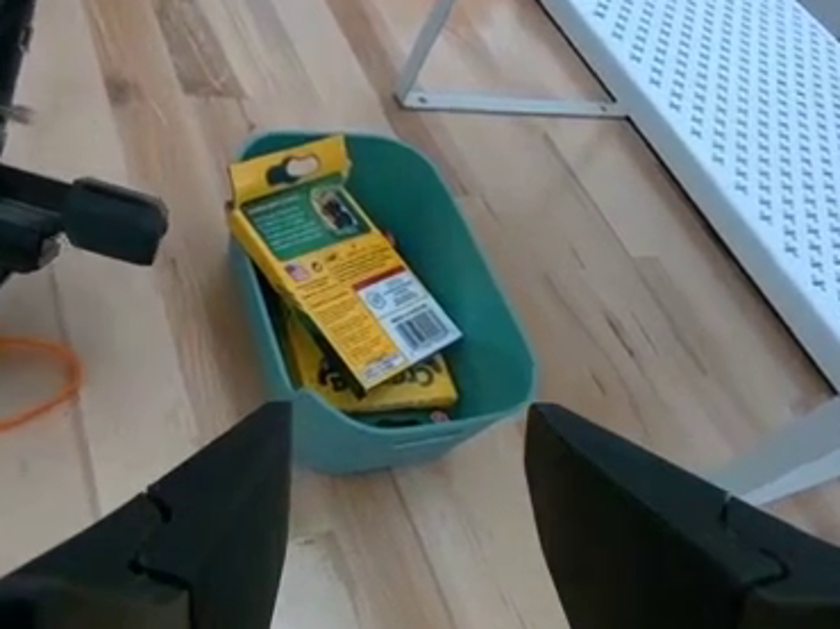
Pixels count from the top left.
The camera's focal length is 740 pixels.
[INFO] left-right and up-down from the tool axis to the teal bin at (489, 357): 0.055 m right; 0.081 m down.
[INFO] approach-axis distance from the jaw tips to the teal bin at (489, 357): 0.205 m.
